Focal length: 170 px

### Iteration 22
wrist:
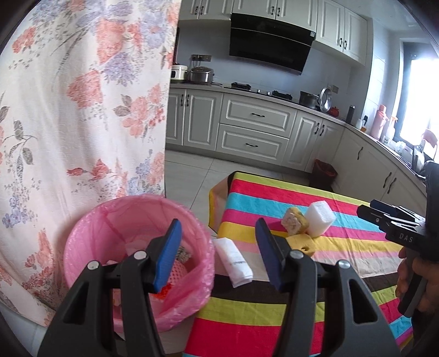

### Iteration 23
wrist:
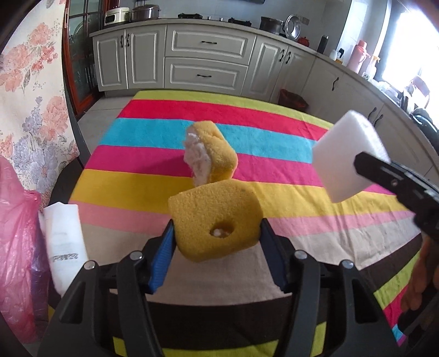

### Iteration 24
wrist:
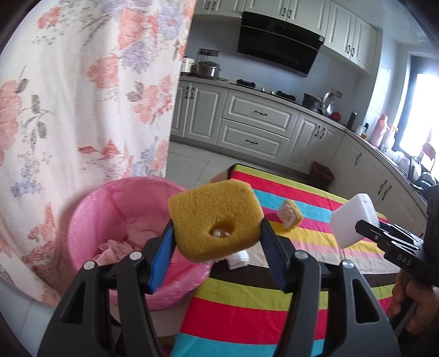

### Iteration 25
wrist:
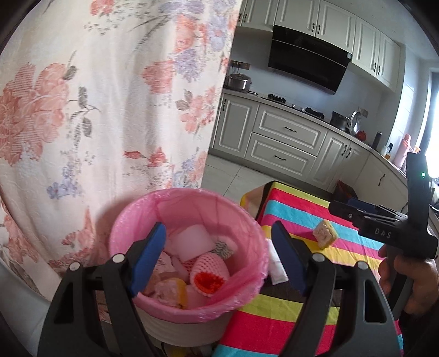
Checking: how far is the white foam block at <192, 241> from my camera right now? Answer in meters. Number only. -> 0.34
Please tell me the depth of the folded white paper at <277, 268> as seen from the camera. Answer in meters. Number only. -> 0.26
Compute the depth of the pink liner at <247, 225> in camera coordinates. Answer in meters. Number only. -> 0.29
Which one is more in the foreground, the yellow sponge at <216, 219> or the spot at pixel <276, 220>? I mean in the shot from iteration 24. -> yellow sponge at <216, 219>
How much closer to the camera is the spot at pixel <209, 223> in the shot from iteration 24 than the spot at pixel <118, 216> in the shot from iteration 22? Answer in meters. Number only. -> 0.18
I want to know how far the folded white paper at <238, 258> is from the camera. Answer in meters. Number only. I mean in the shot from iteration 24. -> 0.27
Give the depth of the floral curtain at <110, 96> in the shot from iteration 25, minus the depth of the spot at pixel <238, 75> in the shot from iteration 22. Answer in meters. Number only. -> -1.62
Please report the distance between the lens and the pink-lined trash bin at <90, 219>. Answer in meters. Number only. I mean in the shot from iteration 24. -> 0.25
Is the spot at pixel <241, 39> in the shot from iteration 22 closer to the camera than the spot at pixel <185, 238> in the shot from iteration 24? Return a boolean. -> False
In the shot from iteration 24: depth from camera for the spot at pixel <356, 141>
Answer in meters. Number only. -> 1.20
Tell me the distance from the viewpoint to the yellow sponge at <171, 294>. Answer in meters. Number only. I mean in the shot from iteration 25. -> 0.22
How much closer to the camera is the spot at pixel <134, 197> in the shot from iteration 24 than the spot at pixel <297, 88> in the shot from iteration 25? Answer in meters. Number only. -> 1.40
